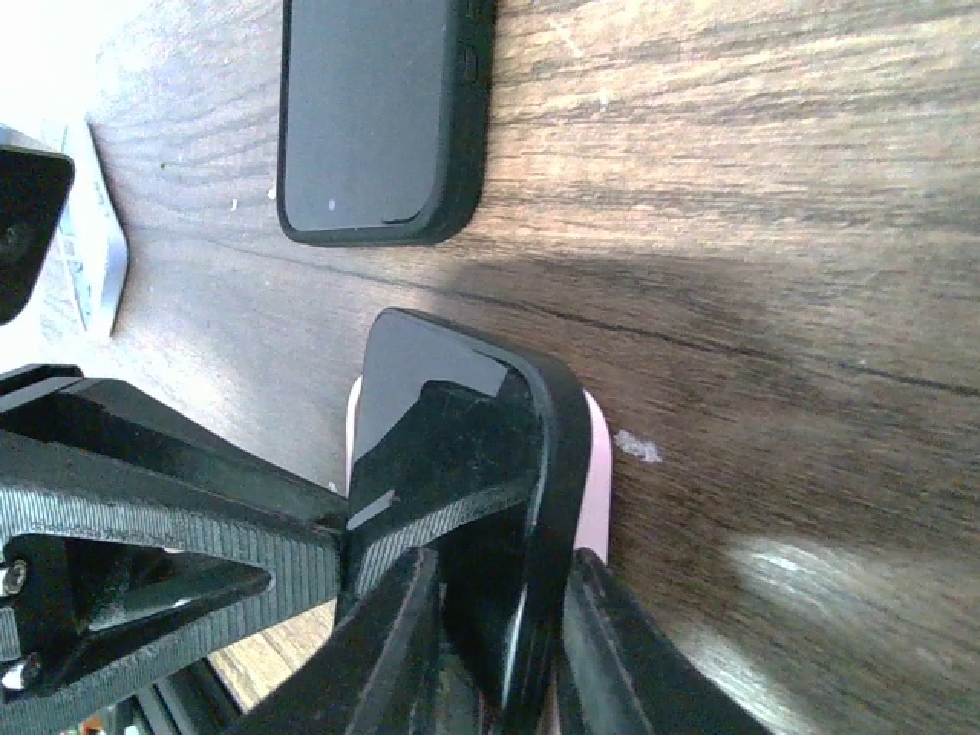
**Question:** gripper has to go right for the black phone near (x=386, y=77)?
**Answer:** No.

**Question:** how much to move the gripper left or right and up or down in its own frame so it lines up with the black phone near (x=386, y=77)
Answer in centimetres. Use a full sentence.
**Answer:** To center the black phone near (x=386, y=77) on the tool axis, the gripper moves 2.5 centimetres left and 7.4 centimetres up.

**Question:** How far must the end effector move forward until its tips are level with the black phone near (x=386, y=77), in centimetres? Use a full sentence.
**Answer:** The along-axis distance from the fingertips to the black phone near (x=386, y=77) works out to 7.8 centimetres.

